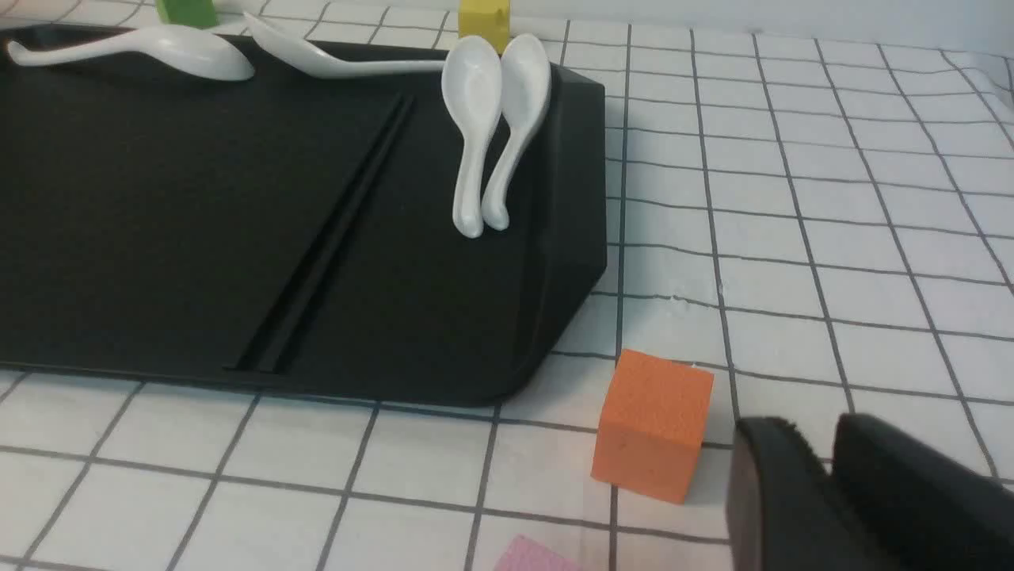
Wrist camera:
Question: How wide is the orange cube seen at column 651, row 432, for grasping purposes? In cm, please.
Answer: roughly 3.4 centimeters

